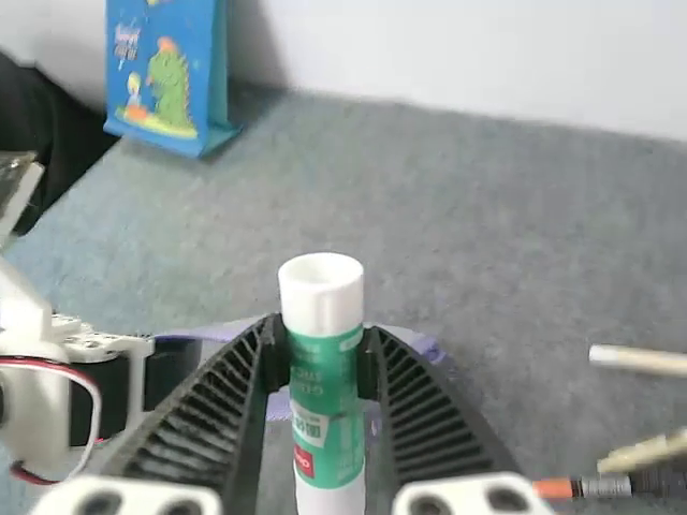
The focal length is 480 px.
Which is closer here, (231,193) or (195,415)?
(195,415)

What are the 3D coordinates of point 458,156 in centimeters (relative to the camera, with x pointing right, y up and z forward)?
(11.3, 11.0, 51.9)

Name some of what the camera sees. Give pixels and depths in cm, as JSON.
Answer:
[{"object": "orange-tipped marker", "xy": [580, 486], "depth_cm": 31.2}, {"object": "green glue stick", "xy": [323, 396], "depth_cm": 12.5}]

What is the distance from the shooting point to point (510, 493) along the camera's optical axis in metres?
0.073

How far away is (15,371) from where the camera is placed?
19.0 cm

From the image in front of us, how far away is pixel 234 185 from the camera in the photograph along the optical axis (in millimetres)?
576

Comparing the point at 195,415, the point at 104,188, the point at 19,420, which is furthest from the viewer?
the point at 104,188

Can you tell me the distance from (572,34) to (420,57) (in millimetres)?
156

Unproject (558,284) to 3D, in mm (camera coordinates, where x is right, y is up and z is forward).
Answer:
(170, -22, 402)

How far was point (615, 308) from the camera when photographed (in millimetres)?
378

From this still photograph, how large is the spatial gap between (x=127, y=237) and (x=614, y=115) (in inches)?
21.09

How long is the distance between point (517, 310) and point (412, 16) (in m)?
0.315

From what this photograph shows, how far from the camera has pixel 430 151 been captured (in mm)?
534

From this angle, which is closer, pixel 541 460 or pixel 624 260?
pixel 541 460

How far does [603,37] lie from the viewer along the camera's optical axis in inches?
16.53

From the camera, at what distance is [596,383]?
1.144 feet

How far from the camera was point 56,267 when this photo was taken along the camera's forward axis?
56.0 cm

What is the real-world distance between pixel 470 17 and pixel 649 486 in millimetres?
415
